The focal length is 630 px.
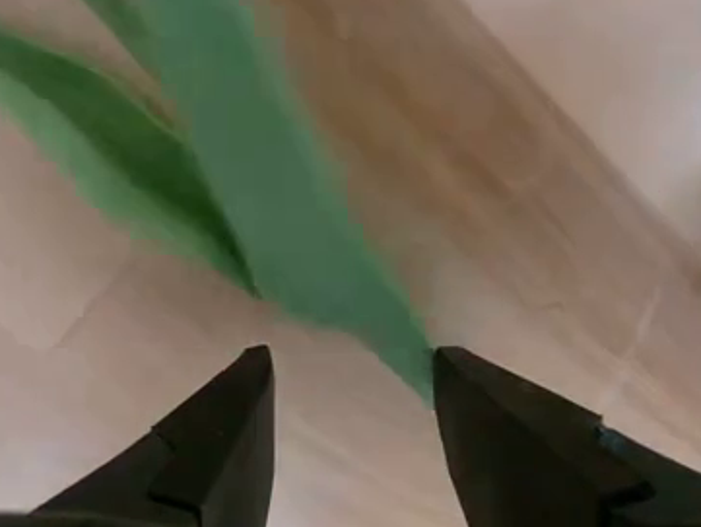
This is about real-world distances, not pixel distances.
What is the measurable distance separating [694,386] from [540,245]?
0.159 ft

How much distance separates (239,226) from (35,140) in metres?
0.037

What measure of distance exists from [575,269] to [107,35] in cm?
8.9

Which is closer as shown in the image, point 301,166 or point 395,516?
point 301,166

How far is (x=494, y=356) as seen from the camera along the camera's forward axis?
12.7 centimetres

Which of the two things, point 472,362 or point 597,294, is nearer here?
point 472,362

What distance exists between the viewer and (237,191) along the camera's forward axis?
0.351 ft

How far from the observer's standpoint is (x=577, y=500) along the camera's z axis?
0.062 metres

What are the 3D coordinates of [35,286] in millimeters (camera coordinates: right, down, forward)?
(-60, 4, 114)

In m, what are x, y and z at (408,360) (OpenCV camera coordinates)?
(0.011, 0.019, 0.127)

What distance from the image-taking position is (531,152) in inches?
4.21

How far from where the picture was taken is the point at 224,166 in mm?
105

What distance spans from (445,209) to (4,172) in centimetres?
7.6

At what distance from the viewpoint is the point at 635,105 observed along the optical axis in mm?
104

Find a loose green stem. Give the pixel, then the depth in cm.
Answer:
(245, 166), 10.5 cm

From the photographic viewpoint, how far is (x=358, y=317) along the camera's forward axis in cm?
12.1

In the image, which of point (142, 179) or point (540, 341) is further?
point (540, 341)

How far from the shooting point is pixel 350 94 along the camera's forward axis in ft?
0.329
